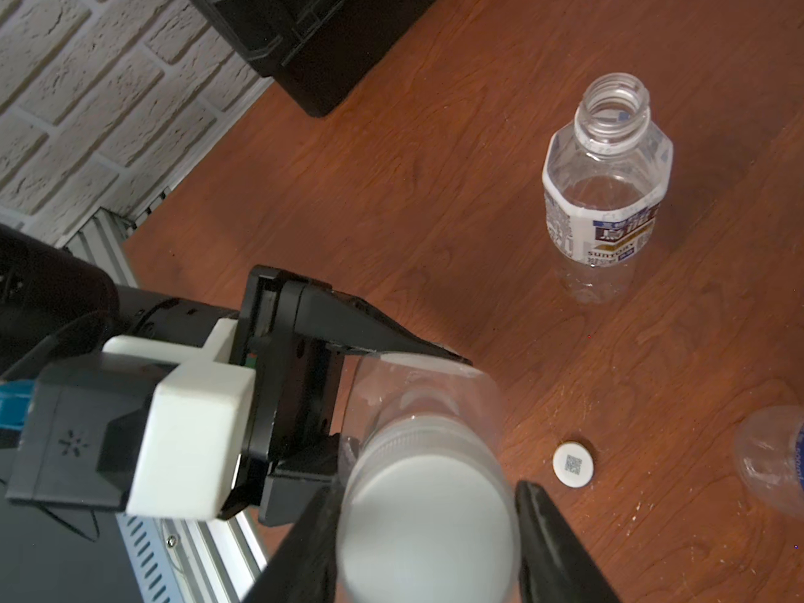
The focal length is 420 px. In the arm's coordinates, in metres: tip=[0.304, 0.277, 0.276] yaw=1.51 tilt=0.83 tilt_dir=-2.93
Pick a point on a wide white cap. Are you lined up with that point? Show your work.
Wide white cap: pixel (427, 546)
Spot straight below the gripper: (434, 512)
Error right in the image ≈ 0.003 m
Error up in the image ≈ -0.003 m
Image right, in the arm's axes = (cos(yaw), sin(yaw)) = (cos(1.51), sin(1.51)) = (0.061, 0.998)
Image up, in the arm's axes = (-sin(yaw), cos(yaw)) = (-0.998, 0.061)
Move = error right × image right + error up × image up = 0.003 × (0.061, 0.998) + (-0.003) × (-0.998, 0.061) = (0.003, 0.003) m
Target = tip + move = (0.304, 0.277) + (0.003, 0.003) = (0.307, 0.280) m
Distance to move = √(0.003² + 0.003²) = 0.004 m
Lined up (within 0.02 m)? 0.004 < 0.02, so yes
